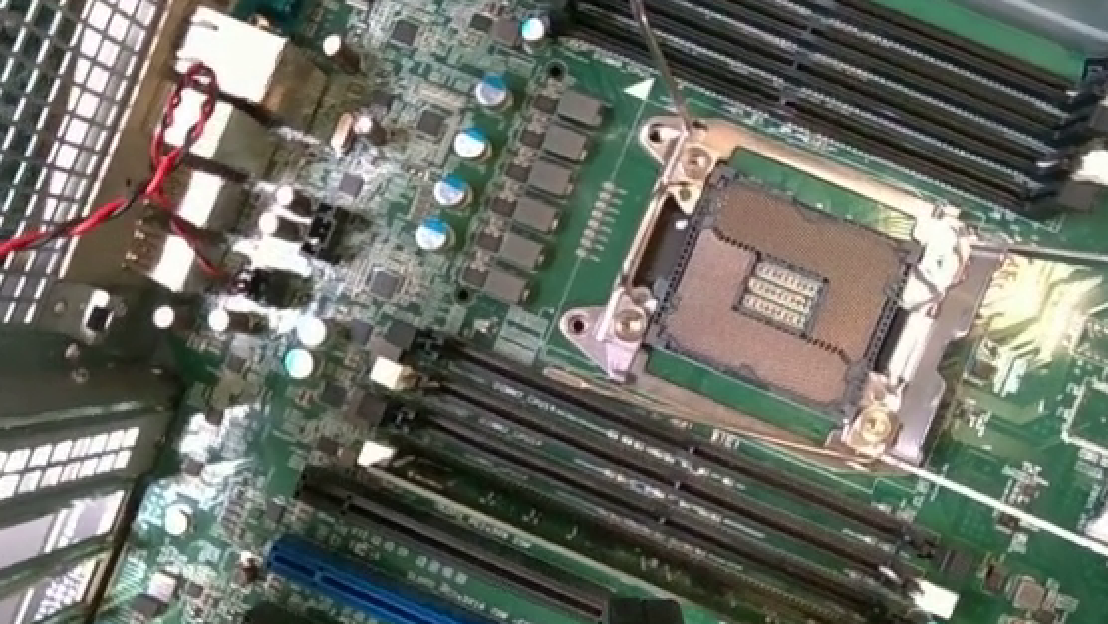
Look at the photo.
Find the true width of the bare CPU socket at (776, 294).
approx. 5.6 centimeters
Please tell me the depth of the bare CPU socket at (776, 294) as seen from the camera.
approx. 21.2 centimeters
